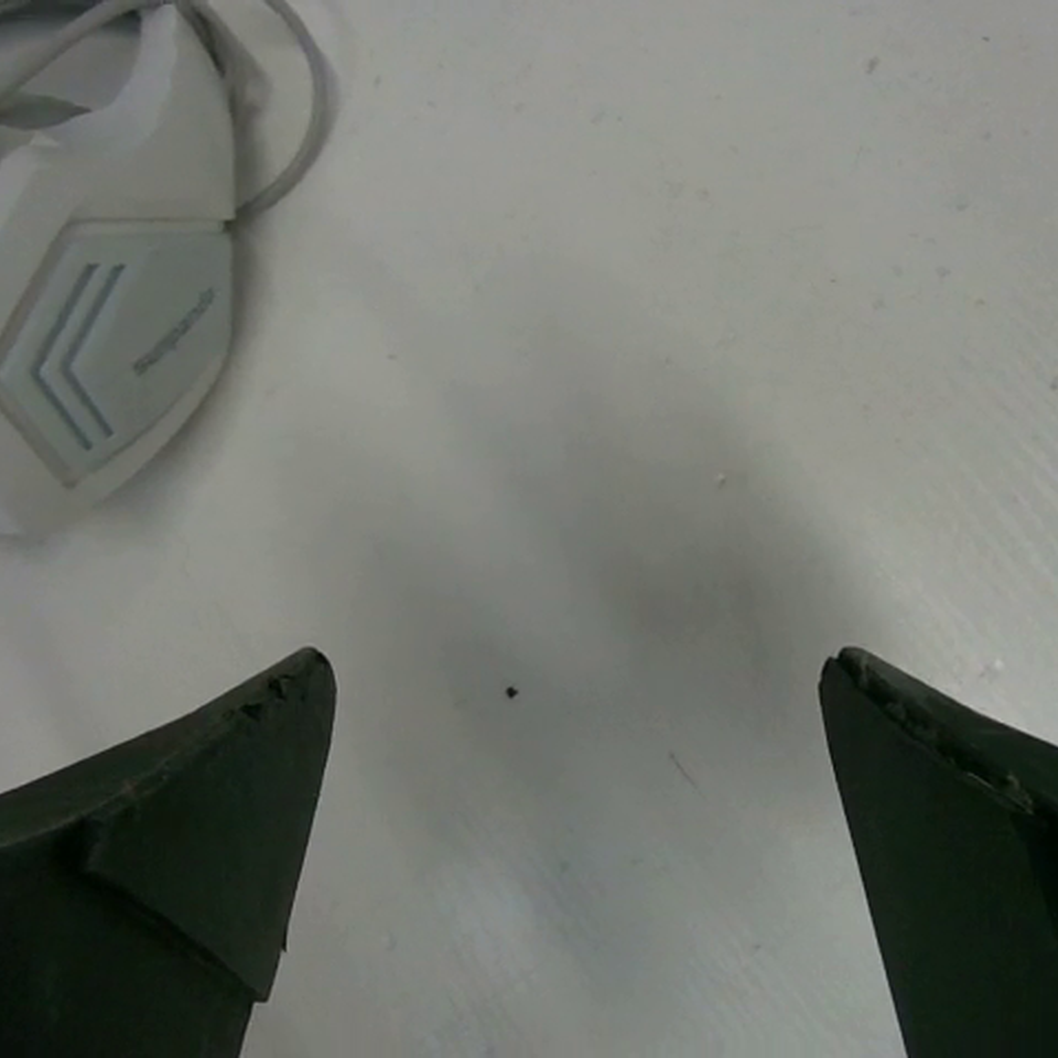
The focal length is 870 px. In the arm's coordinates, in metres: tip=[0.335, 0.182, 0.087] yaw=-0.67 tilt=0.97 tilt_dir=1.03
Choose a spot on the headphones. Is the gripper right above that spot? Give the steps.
Headphones: at (56, 208)
Spot straight below the gripper: (645, 657)
Gap right in the picture ≈ -0.123 m
Gap up in the picture ≈ 0.104 m
Picture right, in the arm's axes = (cos(yaw), sin(yaw)) = (cos(-0.67), sin(-0.67)) = (0.784, -0.621)
Picture up, in the arm's axes = (-sin(yaw), cos(yaw)) = (0.621, 0.784)
Move = gap right × picture right + gap up × picture up = -0.123 × (0.784, -0.621) + 0.104 × (0.621, 0.784) = (-0.032, 0.158) m
Target = tip + move = (0.335, 0.182) + (-0.032, 0.158) = (0.303, 0.340) m
Distance to move = √((-0.032)² + 0.158²) = 0.161 m
Lined up (within 0.02 m)? 0.161 ≥ 0.02, so no
